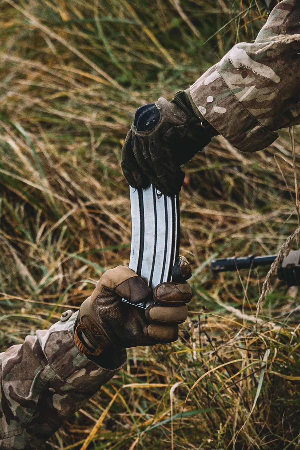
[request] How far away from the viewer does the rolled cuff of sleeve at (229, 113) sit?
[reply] 77.3cm
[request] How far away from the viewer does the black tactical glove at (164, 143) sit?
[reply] 80.3cm
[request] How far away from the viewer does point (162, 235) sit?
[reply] 86.3cm
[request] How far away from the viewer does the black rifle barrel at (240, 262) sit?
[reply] 96.8cm
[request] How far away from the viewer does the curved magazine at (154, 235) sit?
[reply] 87.0cm
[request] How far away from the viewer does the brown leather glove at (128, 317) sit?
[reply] 82.8cm
